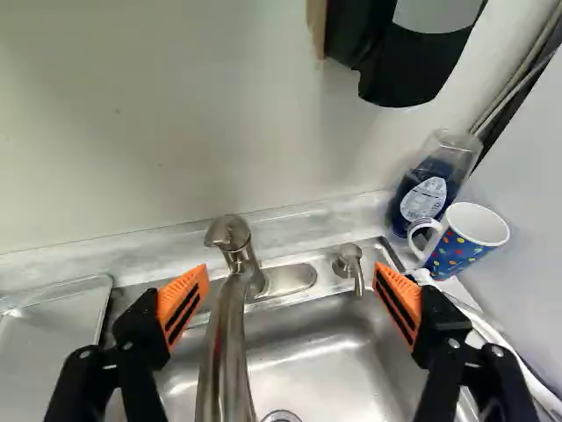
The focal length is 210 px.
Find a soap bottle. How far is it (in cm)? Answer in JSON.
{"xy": [443, 163], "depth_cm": 31.2}
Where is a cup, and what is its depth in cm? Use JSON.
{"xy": [471, 230], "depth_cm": 32.0}
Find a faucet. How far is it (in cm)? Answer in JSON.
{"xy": [223, 400], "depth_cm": 14.7}
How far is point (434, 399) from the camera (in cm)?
8.1
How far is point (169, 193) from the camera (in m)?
0.334
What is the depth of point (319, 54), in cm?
24.1
